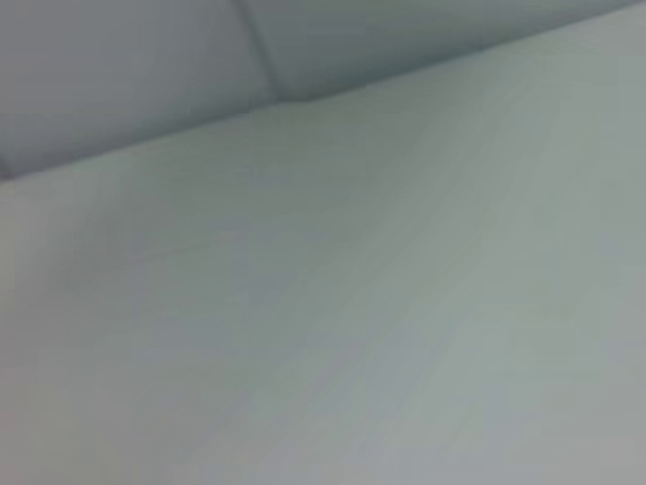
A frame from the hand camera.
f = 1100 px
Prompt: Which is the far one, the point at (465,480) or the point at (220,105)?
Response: The point at (220,105)

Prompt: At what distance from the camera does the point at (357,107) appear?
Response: 37 in

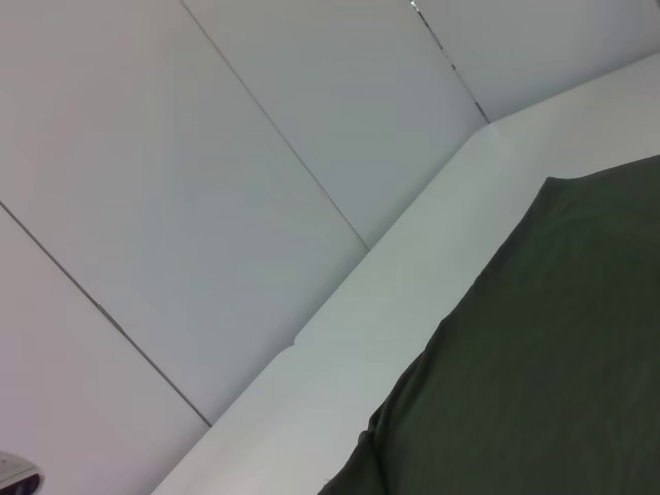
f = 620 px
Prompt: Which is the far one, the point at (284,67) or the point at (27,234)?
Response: The point at (284,67)

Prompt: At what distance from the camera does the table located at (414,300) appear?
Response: 31 in

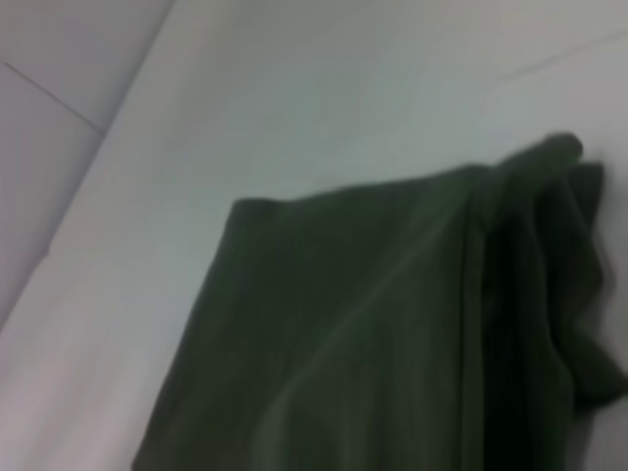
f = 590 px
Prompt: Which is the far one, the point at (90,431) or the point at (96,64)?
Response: The point at (96,64)

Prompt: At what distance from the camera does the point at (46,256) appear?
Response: 33 in

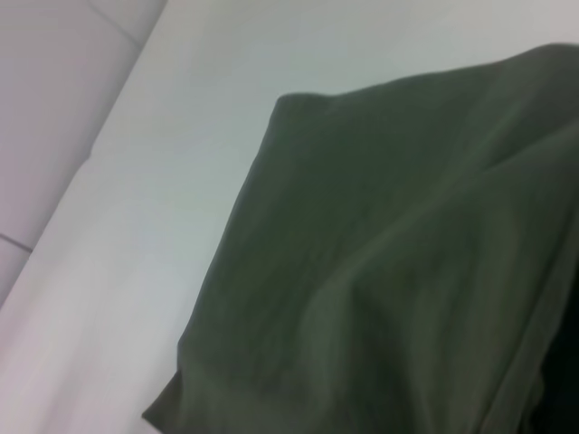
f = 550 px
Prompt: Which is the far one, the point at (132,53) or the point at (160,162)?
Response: The point at (132,53)

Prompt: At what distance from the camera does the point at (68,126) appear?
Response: 34 in

